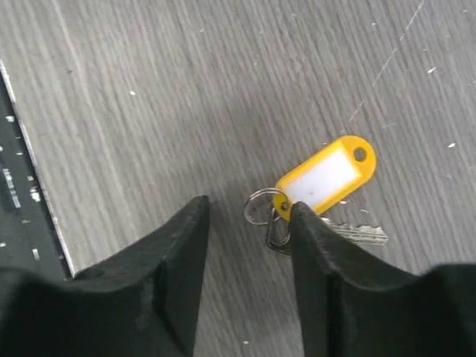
In the real world, the longest dimension of the yellow key is about 0.05 m.
The camera depth at the yellow key is 0.15 m.
To fit around the yellow key, the fingers should spread 0.02 m.
